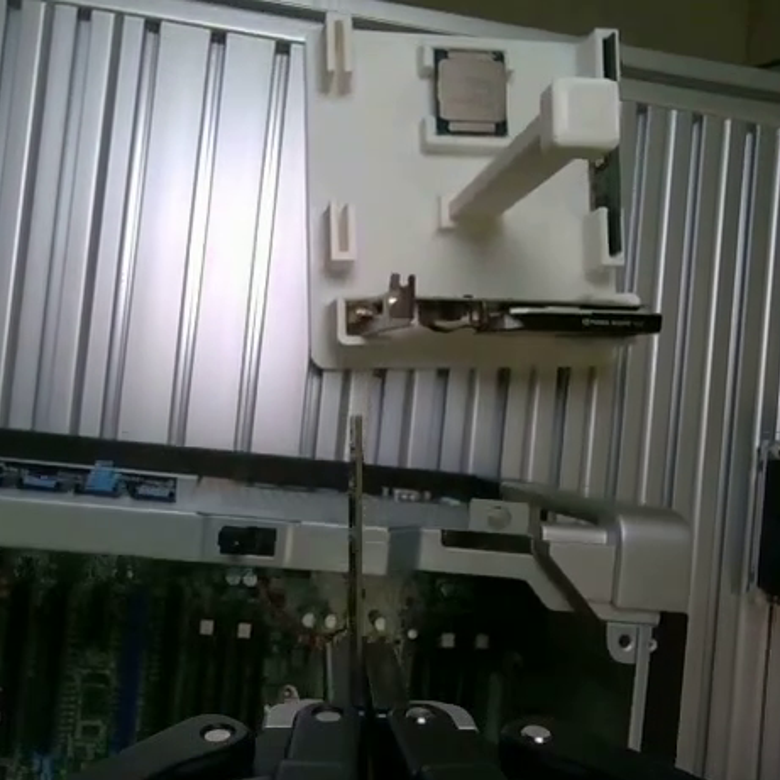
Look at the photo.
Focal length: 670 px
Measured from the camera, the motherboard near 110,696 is 37.1 centimetres away.
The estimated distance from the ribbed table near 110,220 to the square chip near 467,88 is 22.7 centimetres.
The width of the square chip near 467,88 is 4.5 centimetres.
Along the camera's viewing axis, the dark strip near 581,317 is 34.3 centimetres out.
